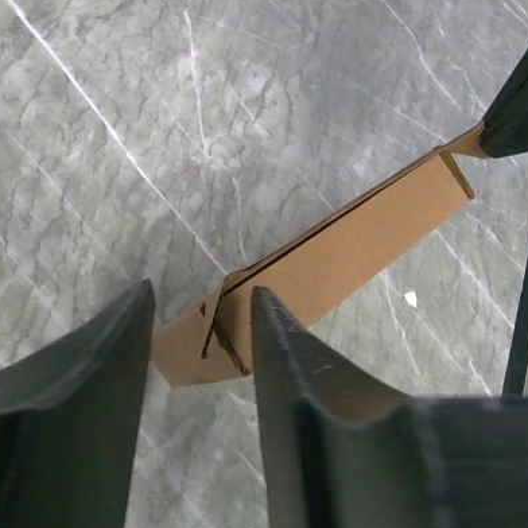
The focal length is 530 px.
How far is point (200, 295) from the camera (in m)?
0.252
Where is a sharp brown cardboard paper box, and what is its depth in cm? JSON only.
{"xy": [204, 346], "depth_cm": 17.6}
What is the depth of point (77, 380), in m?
0.080
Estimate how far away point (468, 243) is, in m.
0.324
